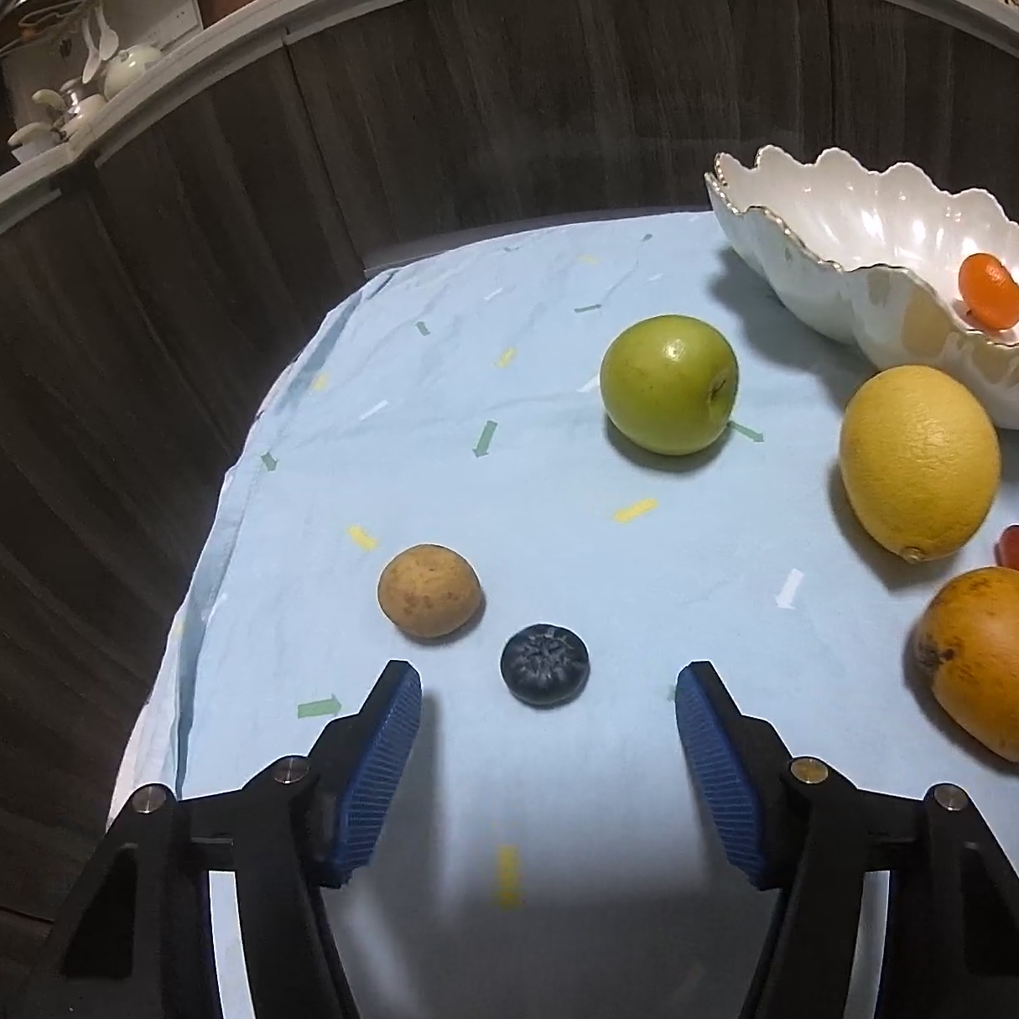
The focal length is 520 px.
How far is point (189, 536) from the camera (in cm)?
70.5
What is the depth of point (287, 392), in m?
0.23
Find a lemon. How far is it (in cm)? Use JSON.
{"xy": [920, 462], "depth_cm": 11.0}
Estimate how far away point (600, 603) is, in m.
0.14
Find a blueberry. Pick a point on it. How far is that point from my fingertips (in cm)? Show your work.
Where the fingertips would meet: at (545, 674), depth ≈ 13.1 cm
Blueberry: at (545, 664), depth ≈ 12.4 cm
Forward = object depth − fingertip depth = 12.4 − 13.1 = -0.7 cm
Right of the fingertips ≈ 0.0 cm
Down from the fingertips ≈ -0.4 cm
Distance = √(forward² + right² + down²) = √((-0.7)² + 0.0² + (-0.4)²) = 0.8 cm
